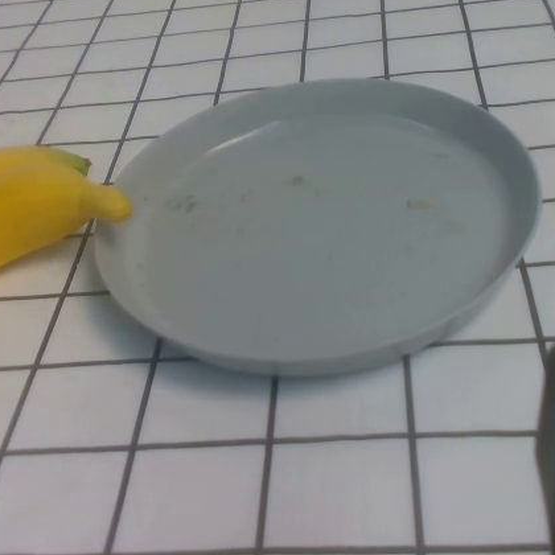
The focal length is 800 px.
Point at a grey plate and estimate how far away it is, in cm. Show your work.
Location: (321, 226)
Edge pixels: (95, 246), (538, 209)
Size in the image = sqrt((538 - 95)^2 + (246 - 209)^2) = 445 px
Actual size ≈ 18.7 cm
Distance from the camera = focal length * actual size / size in the image = 800 * 18.7 / 445 = 33.6 cm
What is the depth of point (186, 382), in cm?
30.4
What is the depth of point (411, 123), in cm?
39.7
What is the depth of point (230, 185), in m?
0.388
